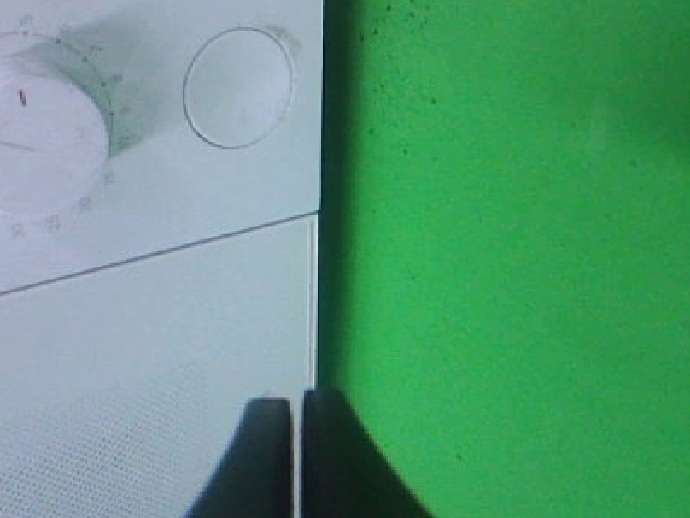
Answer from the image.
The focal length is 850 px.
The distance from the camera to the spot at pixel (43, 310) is 23.6 centimetres.
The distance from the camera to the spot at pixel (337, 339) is 31.2 centimetres.
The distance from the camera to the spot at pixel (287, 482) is 9.3 centimetres.
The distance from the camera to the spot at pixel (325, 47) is 27.8 centimetres.
